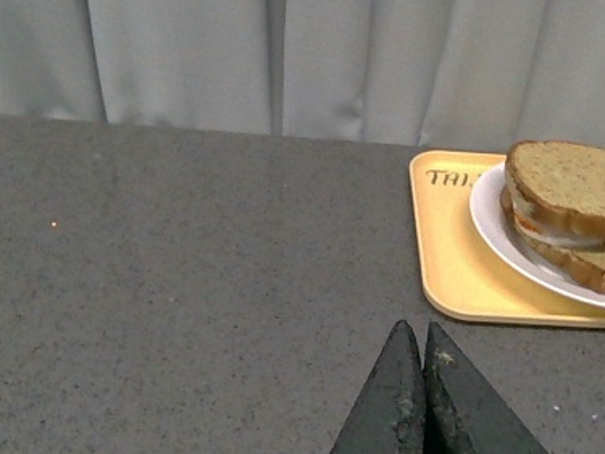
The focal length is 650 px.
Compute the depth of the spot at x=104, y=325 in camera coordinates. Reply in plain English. 17.9 in from the camera.
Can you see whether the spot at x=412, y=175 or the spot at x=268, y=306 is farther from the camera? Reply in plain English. The spot at x=412, y=175, it's more distant.
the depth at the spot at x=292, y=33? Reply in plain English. About 23.8 in.
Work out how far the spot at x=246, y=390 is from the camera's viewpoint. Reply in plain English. The depth is 16.1 in.
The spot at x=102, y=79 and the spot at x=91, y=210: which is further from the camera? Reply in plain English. Probably the spot at x=102, y=79.
